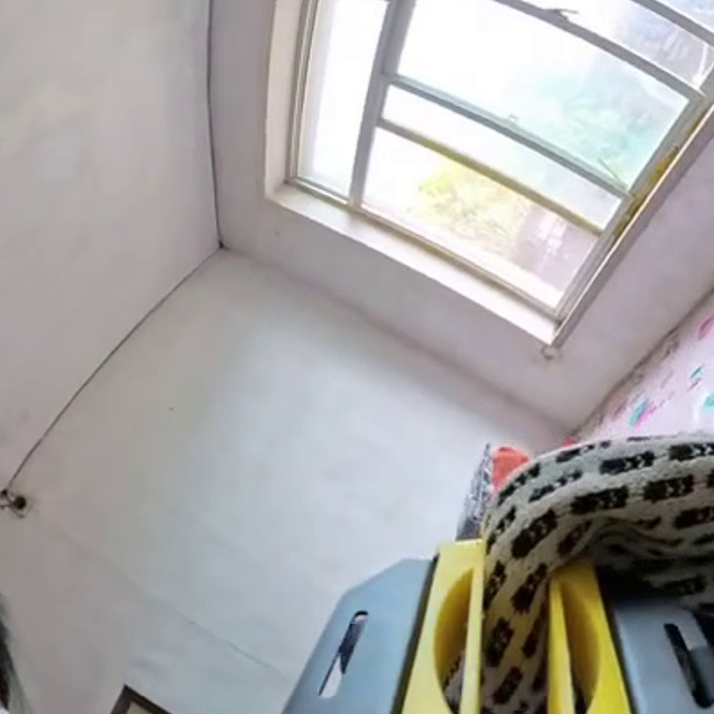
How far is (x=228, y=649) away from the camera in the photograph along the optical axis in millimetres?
2646

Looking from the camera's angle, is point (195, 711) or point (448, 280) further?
point (448, 280)

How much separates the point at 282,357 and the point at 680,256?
2812 mm

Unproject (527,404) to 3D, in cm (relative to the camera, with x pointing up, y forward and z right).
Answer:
(-34.3, 388.8, 134.1)

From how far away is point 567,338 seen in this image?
10.643 ft

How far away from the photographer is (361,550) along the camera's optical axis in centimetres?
308.0

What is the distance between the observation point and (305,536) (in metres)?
3.12

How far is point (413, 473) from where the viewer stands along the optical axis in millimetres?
3462

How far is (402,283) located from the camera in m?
3.87

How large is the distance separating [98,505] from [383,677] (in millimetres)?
3696

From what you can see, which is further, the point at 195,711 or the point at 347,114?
the point at 347,114

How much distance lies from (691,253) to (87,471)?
397.4 cm

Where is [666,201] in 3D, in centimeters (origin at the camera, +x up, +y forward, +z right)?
(90.6, 228.9, 147.0)

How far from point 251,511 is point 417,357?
5.718 ft

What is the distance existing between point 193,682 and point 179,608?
1.482 feet

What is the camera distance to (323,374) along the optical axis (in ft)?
12.81

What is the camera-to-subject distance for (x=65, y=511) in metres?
3.18

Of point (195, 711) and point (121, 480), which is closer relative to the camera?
point (195, 711)

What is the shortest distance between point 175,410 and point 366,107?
2.40 m

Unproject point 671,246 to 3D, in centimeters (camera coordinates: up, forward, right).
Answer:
(70.7, 240.9, 159.8)

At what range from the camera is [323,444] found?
353.5 cm
